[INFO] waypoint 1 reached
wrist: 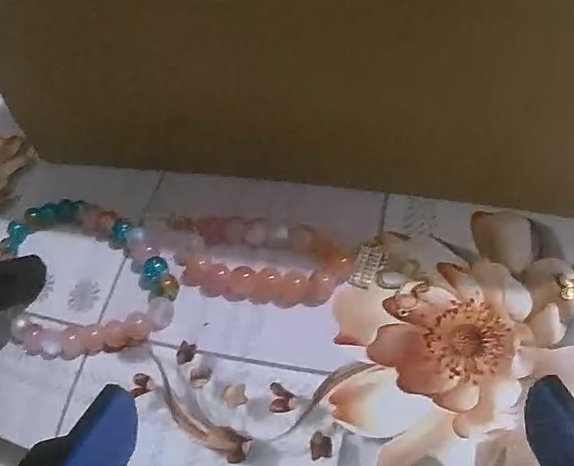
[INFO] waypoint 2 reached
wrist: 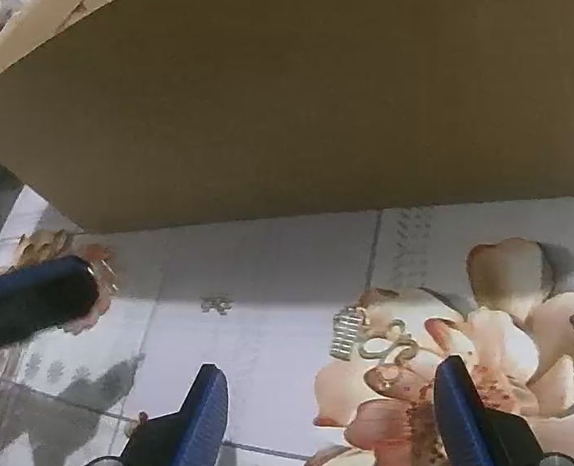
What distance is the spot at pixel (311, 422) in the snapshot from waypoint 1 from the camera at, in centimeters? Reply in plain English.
The spot at pixel (311, 422) in the snapshot from waypoint 1 is at a depth of 15.1 cm.
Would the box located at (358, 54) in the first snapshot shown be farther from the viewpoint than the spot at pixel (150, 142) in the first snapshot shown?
No.
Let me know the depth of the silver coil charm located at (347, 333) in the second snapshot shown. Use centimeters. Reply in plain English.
The silver coil charm located at (347, 333) in the second snapshot shown has a depth from the camera of 16.3 cm.
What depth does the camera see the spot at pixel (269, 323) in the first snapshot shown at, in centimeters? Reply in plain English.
The spot at pixel (269, 323) in the first snapshot shown sits 17.4 cm from the camera.
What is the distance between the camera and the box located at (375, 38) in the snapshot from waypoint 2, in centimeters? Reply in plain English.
Relative to the camera, the box located at (375, 38) in the snapshot from waypoint 2 sits at a depth of 11.4 cm.
